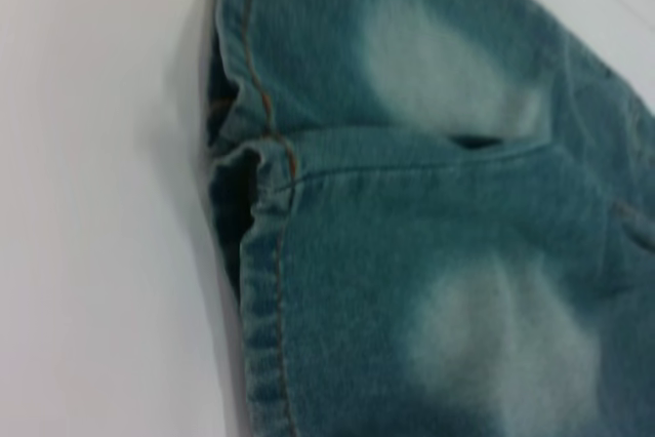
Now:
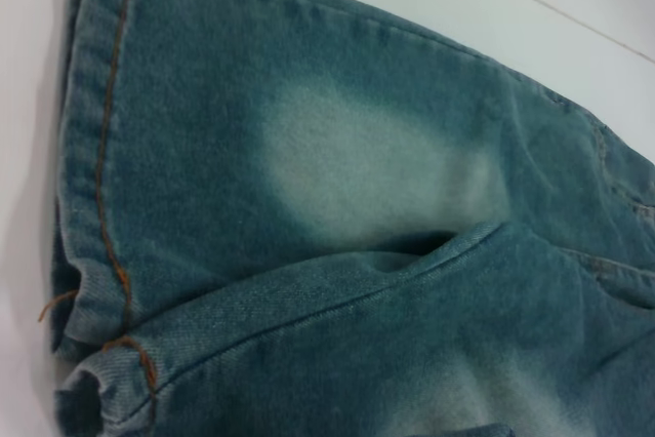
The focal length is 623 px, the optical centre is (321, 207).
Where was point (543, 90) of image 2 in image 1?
[590, 54]
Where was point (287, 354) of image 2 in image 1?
[374, 197]
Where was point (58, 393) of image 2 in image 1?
[217, 168]
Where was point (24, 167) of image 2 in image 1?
[190, 3]
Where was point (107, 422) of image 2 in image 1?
[262, 192]
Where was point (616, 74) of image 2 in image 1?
[653, 61]
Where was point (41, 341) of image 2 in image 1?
[197, 138]
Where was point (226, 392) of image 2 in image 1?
[329, 210]
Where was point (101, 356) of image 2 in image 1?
[260, 141]
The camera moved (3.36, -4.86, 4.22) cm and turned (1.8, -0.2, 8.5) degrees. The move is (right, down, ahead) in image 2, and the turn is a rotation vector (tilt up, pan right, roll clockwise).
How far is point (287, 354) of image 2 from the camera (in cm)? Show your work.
In image 1: (374, 197)
Lens distortion: small
Corrected for the turn = (374, 197) rotated by (-1.8, 0.2, -8.5) degrees = (376, 209)
Shift in y = 209 - 354 = -145 px
Pixels from centre = 209 - 207 = 2 px
Depth = (focal length · move down - pixels from centre · move ahead) / shift = (623 · (-4.86) - 2 · 4.22) / (-145) = (-3027.78 - 8.44) / (-145) = -3036.22 / (-145) = 20.9 cm
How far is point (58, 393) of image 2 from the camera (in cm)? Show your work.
In image 1: (217, 168)
Lens distortion: small
Corrected for the turn = (217, 168) rotated by (-1.8, 0.2, -8.5) degrees = (216, 203)
Shift in y = 203 - 393 = -190 px
Pixels from centre = 203 - 207 = -4 px
Depth = (focal length · move down - pixels from centre · move ahead) / shift = (623 · (-4.86) - (-4) · 4.22) / (-190) = (-3027.78 - (-16.88)) / (-190) = -3010.9 / (-190) = 15.8 cm
